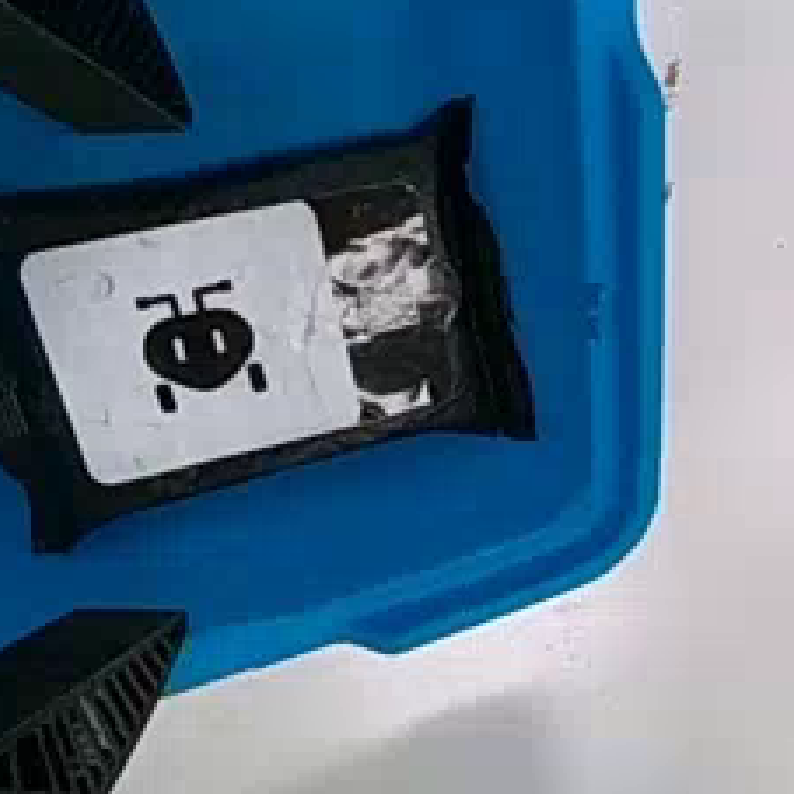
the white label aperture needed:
0.07 m
